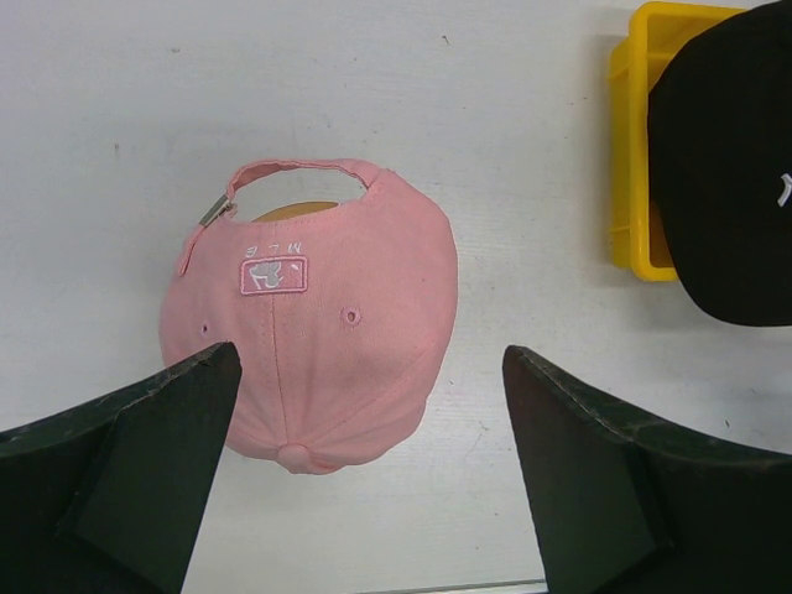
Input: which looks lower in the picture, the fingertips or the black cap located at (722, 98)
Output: the fingertips
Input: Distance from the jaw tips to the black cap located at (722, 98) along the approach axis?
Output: 28.1 centimetres
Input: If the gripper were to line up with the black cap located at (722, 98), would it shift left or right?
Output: right
